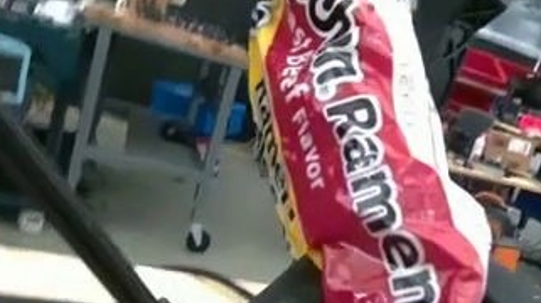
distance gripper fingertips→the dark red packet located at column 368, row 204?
0.028m

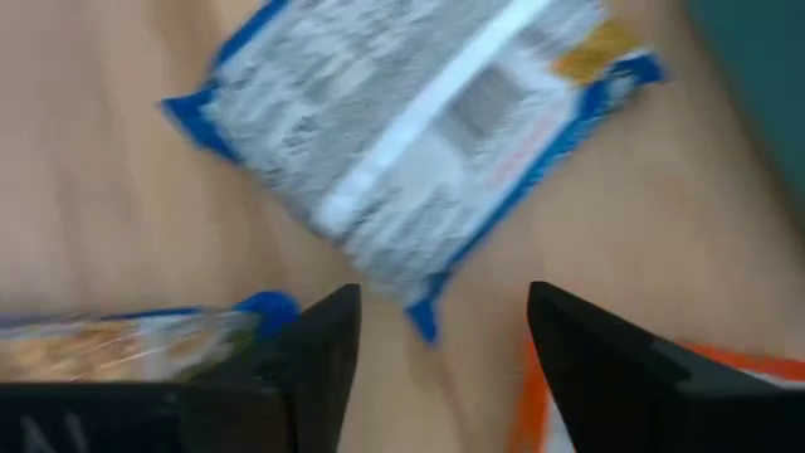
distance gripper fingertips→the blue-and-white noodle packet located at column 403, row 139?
0.045m

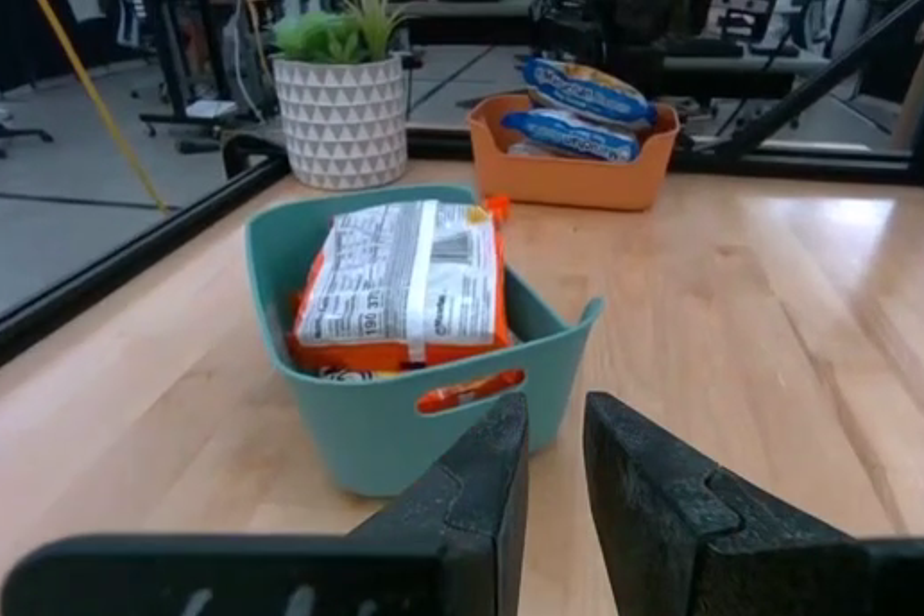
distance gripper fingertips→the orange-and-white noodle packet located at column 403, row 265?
0.217m

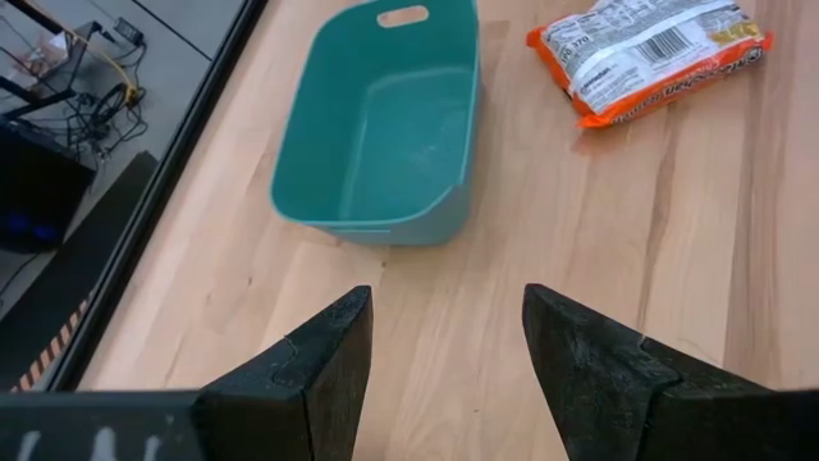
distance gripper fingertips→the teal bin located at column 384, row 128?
0.314m

